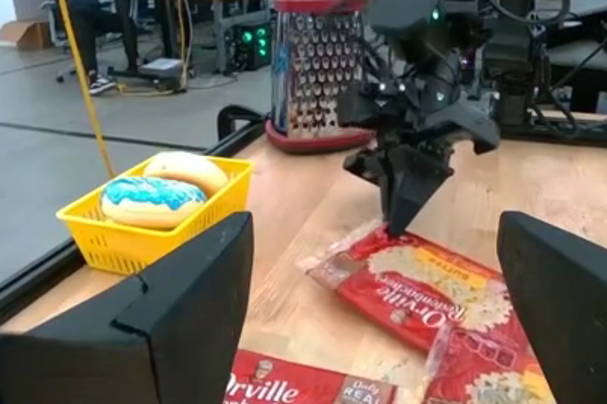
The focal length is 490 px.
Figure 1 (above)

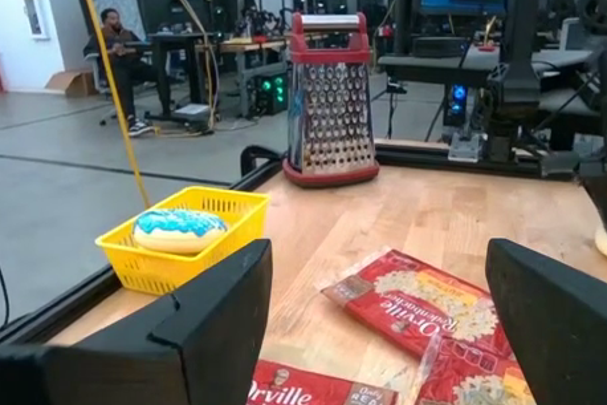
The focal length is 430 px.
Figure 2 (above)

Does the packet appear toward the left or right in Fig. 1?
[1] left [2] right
[2] right
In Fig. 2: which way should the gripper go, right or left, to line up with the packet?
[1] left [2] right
[2] right
